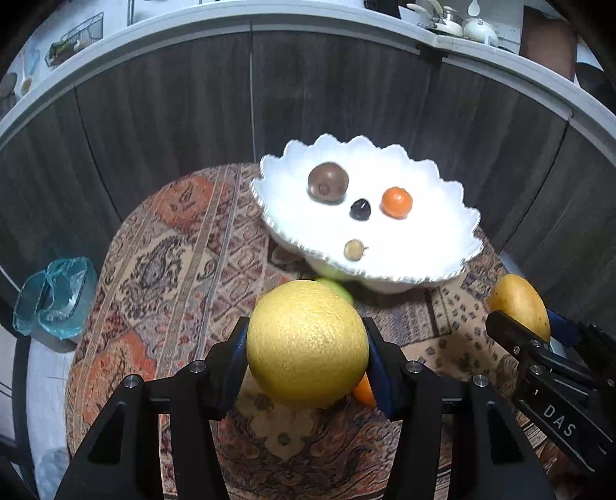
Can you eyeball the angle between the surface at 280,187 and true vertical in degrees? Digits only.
37
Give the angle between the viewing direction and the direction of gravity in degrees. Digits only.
43
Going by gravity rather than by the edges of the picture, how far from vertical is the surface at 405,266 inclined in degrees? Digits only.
79
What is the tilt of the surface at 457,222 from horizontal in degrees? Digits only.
58
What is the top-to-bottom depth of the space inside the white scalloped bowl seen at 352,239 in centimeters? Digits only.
6.1
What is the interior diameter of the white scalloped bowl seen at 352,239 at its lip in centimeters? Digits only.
26.9
